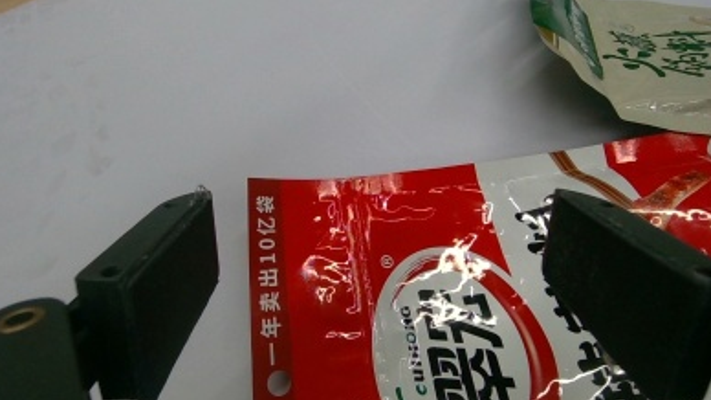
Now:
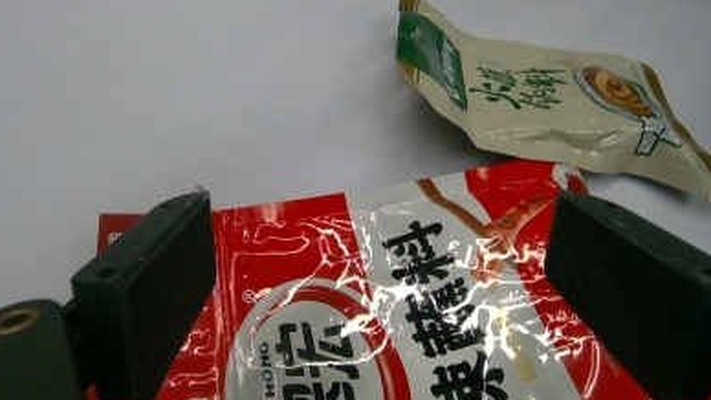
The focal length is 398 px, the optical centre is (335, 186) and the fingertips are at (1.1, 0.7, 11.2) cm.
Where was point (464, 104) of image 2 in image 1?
[600, 71]
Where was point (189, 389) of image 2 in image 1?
[340, 345]
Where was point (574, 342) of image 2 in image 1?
out of view
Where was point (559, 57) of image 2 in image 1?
[709, 17]
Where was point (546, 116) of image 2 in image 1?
[699, 84]
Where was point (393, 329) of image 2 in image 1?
[533, 301]
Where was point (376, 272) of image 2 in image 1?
[511, 244]
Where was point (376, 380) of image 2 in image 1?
[520, 349]
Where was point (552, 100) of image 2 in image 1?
[705, 65]
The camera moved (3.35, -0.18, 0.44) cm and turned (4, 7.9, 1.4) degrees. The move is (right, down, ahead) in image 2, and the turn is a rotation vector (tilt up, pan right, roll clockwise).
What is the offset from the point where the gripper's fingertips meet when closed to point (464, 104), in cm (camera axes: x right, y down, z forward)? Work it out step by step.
In image 1: (600, 71)
Lens distortion: small
With the camera's turn undone = (600, 71) rotated by (-4, -7.9, -1.4) degrees = (521, 103)
Shift in x = 521 - 464 = 57 px
Pixels from centre = 521 - 335 = 186 px
Depth = (focal length · move right - pixels from centre · move ahead) / shift = (398 · 3.35 - 186 · 0.44) / 57 = (1333.3 - 81.84) / 57 = 1251.46 / 57 = 22.0 cm
Right of the camera = (x - centre x) · depth / focal length = (464 - 335) · 22.0 / 398 = 7.1 cm
Down from the camera = (y - centre y) · depth / focal length = (104 - 186) · 22.0 / 398 = -4.5 cm
From the fingertips = (right, down, depth) - fingertips = (7.1, -4.5, 22.0) - (1.1, 0.7, 11.2) = (6.0, -5.2, 10.8) cm
Is that point where the fingertips would close? no
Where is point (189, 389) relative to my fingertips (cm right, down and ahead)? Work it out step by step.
In image 1: (340, 345)
Lens distortion: small
With the camera's turn undone = (340, 345) rotated by (-4, -7.9, -1.4) degrees = (289, 380)
Shift in x = 289 - 189 = 100 px
Pixels from centre = 289 - 335 = -46 px
Depth = (focal length · move right - pixels from centre · move ahead) / shift = (398 · 3.35 - (-46) · 0.44) / 100 = (1333.3 - (-20.24)) / 100 = 1353.54 / 100 = 13.5 cm
Right of the camera = (x - centre x) · depth / focal length = (189 - 335) · 13.5 / 398 = -5.0 cm
Down from the camera = (y - centre y) · depth / focal length = (389 - 186) · 13.5 / 398 = 6.9 cm
From the fingertips = (right, down, depth) - fingertips = (-5.0, 6.9, 13.5) - (1.1, 0.7, 11.2) = (-6.1, 6.2, 2.3) cm
Is that point where the fingertips would close? no
